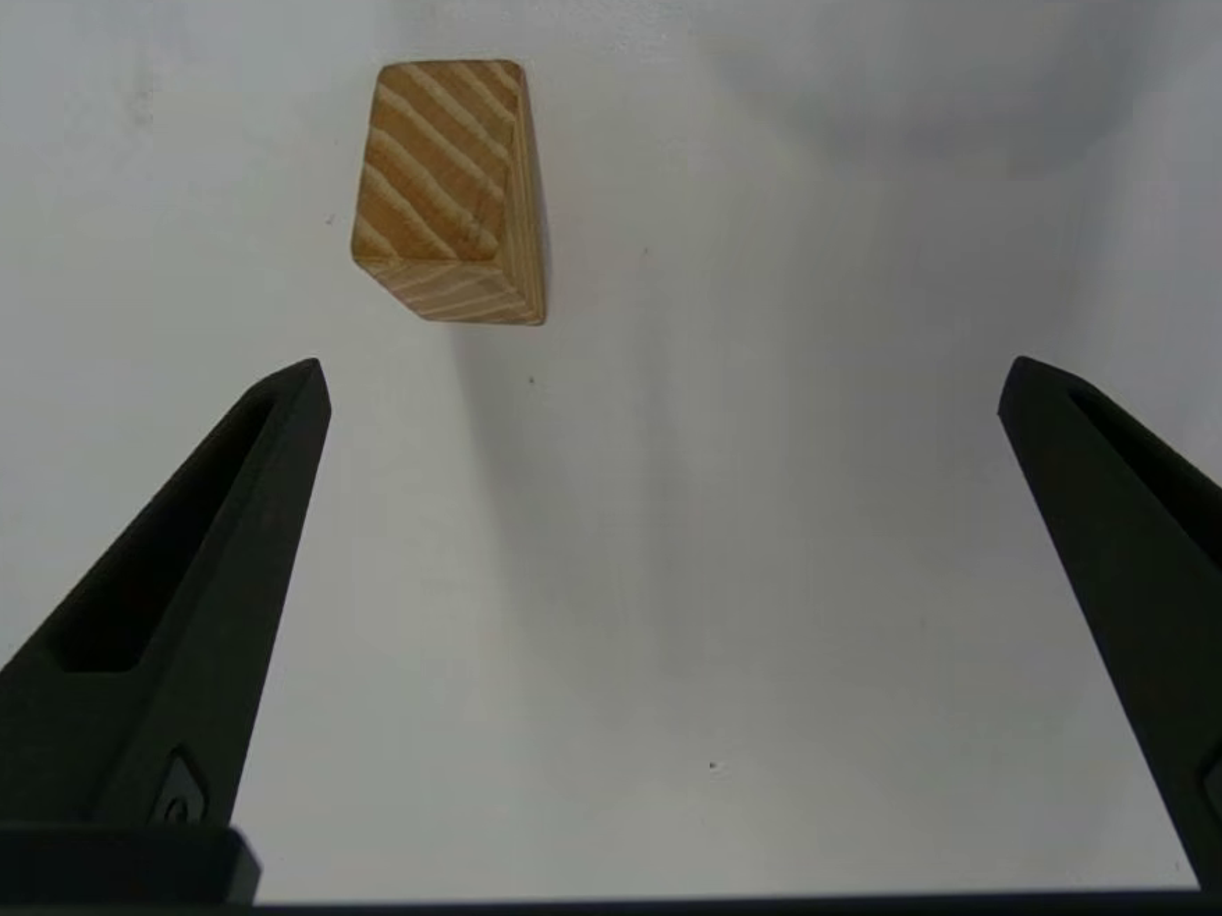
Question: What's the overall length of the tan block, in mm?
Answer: 44

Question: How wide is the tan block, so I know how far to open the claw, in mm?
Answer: 29

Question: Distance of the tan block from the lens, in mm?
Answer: 139

